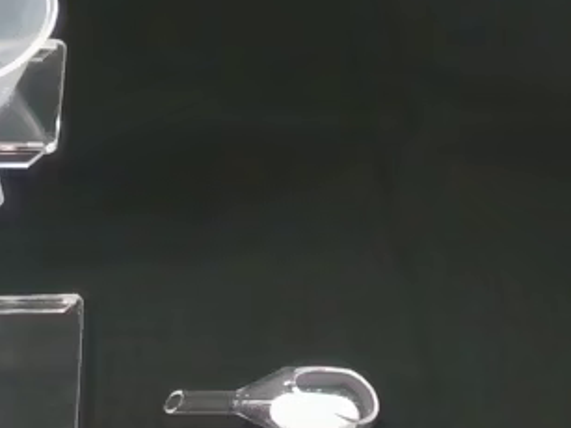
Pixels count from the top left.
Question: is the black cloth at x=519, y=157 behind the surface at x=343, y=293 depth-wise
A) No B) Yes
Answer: B

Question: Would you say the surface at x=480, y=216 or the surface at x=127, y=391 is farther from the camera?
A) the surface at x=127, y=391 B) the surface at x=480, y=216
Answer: B

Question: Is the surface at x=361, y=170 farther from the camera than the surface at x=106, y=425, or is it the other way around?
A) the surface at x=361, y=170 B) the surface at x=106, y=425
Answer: A

